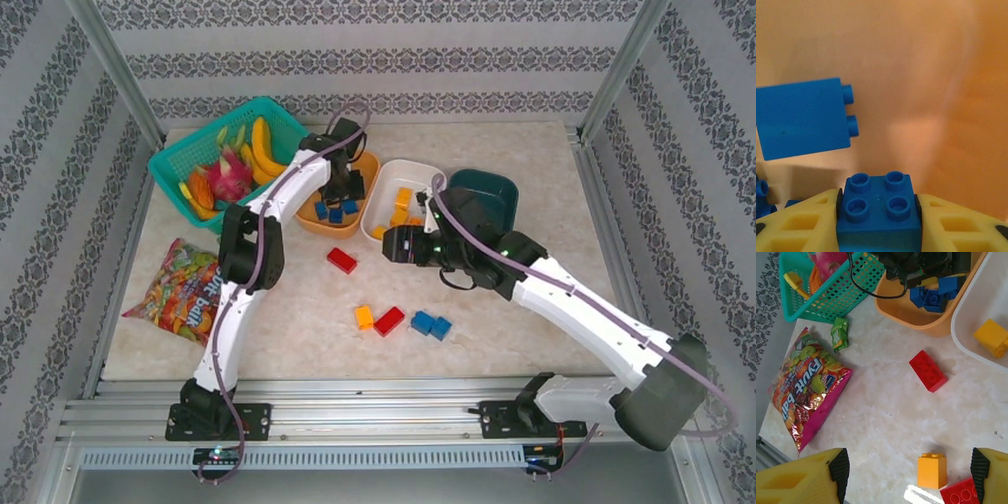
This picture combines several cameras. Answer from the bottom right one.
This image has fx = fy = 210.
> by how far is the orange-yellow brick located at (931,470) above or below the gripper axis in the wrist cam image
Just 15.9 cm down.
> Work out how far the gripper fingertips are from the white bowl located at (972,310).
My estimate: 25.5 cm.
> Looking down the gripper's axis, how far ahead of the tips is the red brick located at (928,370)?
Approximately 23.5 cm.
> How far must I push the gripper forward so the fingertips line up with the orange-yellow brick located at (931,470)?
12.8 cm in the pointing direction.
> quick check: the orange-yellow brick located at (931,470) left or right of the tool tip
It's right for the orange-yellow brick located at (931,470).
